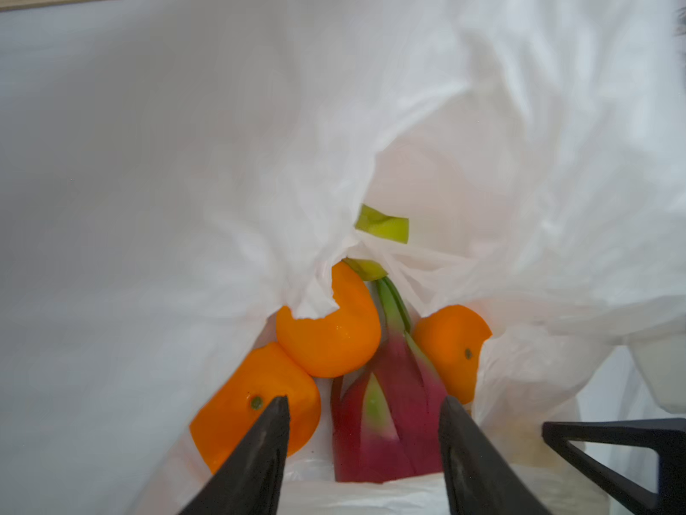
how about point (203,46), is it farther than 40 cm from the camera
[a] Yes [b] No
b
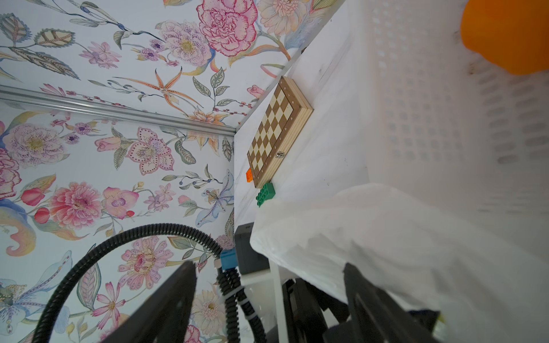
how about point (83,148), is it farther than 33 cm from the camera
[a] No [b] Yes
b
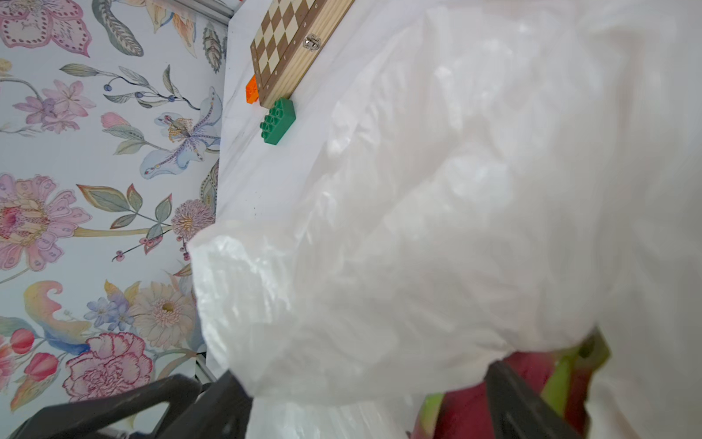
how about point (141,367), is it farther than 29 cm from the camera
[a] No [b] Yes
b
